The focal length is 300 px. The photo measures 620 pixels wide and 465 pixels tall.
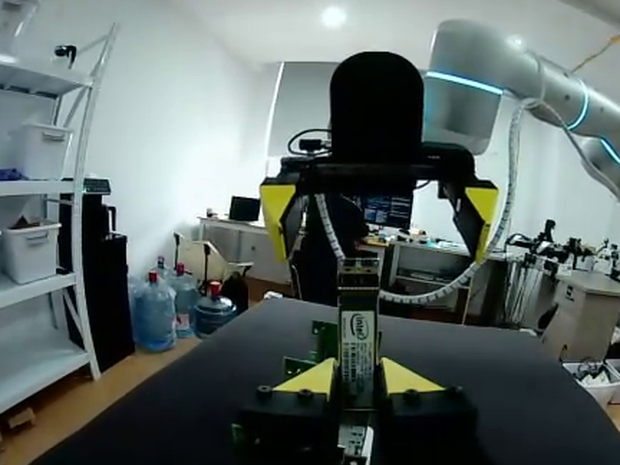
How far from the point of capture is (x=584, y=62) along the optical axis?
54.08 inches

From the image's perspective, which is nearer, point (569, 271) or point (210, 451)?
point (210, 451)

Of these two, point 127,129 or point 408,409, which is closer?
point 408,409

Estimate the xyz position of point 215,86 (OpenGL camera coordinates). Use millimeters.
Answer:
(-960, 1411, -2615)

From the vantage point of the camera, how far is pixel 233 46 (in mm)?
2686

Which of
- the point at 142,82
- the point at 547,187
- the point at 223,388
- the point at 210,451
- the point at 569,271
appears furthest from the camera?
the point at 547,187

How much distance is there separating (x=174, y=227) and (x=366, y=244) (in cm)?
163.9

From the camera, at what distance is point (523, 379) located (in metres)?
0.38

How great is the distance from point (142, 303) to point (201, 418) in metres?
1.60

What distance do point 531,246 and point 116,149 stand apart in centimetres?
309.0

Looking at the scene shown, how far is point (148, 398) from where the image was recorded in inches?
11.97

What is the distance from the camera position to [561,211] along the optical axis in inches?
90.17

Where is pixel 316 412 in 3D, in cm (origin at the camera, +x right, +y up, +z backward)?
(0.0, -4.7, -6.9)

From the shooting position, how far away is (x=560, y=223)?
229.5 cm

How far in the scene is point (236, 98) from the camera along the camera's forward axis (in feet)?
9.76

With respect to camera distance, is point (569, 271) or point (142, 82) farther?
point (142, 82)

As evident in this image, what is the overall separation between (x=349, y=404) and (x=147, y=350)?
1.94m

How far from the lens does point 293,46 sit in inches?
106.37

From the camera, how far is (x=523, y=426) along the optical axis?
0.27 meters

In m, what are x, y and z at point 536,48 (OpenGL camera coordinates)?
(1.713, 1.542, -1.565)

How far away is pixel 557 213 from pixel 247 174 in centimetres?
340.4

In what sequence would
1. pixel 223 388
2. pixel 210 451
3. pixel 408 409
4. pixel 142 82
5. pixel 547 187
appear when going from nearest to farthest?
pixel 408 409 → pixel 210 451 → pixel 223 388 → pixel 142 82 → pixel 547 187

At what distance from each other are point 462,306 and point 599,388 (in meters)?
1.64
